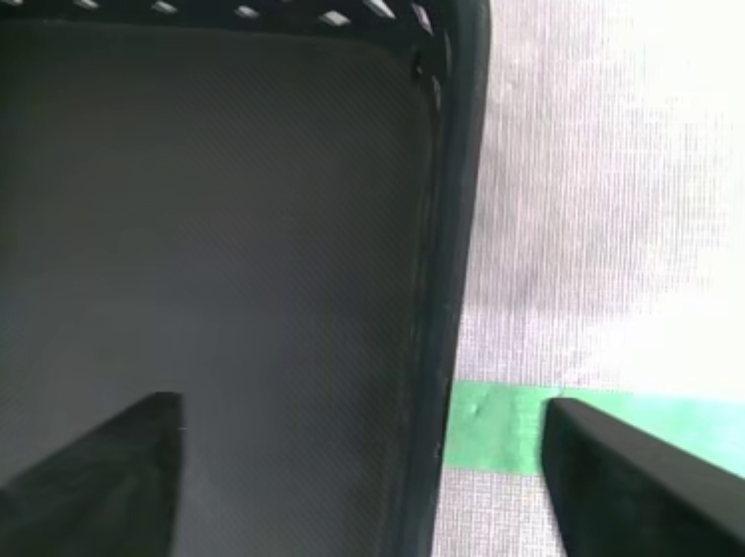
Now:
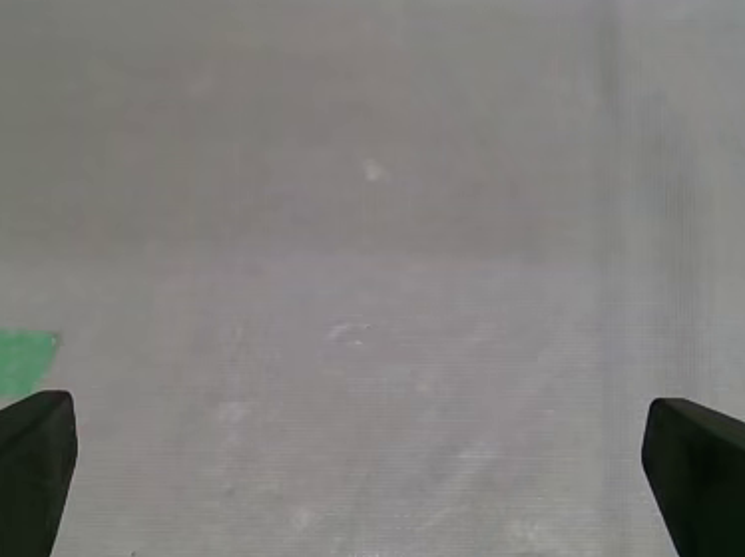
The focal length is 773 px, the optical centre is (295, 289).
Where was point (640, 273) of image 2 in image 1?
out of view
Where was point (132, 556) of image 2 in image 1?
out of view
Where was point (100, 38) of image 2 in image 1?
out of view
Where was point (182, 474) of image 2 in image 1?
out of view
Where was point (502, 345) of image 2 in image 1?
out of view
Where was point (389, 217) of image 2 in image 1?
out of view
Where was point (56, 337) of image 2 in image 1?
out of view
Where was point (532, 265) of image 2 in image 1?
out of view
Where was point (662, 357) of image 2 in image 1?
out of view
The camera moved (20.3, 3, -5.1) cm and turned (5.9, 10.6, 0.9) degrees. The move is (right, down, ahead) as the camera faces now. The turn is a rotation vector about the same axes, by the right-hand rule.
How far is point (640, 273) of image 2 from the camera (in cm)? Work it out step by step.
Same point in image 1: out of view, so can't triangulate
Depth by eye ≈ 22.6 cm
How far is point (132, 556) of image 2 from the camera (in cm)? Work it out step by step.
Same point in image 1: out of view, so can't triangulate
Depth by eye ≈ 21.4 cm
